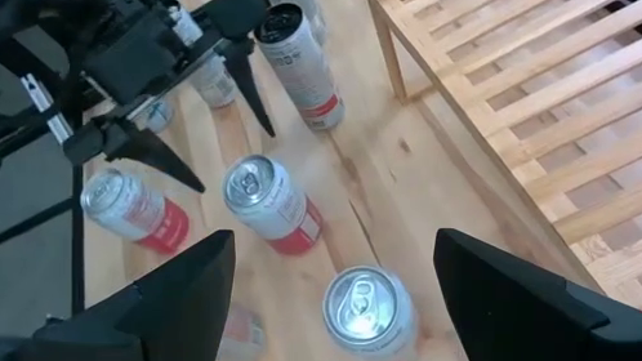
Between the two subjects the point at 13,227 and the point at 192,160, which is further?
the point at 13,227

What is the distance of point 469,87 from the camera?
29.4 centimetres

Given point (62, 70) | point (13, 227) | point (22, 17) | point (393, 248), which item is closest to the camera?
point (22, 17)

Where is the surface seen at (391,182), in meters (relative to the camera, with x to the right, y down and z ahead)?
(0.077, 0.002, 0.469)

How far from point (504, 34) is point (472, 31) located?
0.022 m

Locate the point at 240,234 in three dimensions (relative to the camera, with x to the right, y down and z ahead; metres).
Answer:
(-0.097, 0.064, 0.499)

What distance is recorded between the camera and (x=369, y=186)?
47.4 centimetres

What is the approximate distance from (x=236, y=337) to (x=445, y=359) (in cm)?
18.6

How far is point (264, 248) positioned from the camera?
1.573 feet

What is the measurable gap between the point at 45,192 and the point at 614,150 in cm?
233.7

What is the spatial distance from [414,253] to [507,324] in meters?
0.352

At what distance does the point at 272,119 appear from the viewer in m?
0.572

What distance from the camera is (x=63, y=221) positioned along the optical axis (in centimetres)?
186.4

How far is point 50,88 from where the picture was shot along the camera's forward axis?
0.668 metres

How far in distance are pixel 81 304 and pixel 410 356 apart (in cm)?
41.5

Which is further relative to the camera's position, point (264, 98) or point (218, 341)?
point (264, 98)

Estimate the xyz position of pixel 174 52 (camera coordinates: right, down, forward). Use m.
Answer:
(-0.095, -0.083, 0.267)

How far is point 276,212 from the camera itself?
383 millimetres

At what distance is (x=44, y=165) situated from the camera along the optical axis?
6.954 feet

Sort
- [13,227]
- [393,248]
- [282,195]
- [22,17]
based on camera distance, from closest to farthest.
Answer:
1. [22,17]
2. [282,195]
3. [393,248]
4. [13,227]

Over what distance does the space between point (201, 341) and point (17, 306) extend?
212.0 centimetres

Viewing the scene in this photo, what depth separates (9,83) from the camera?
2.683 meters

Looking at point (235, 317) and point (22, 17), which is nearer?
point (22, 17)
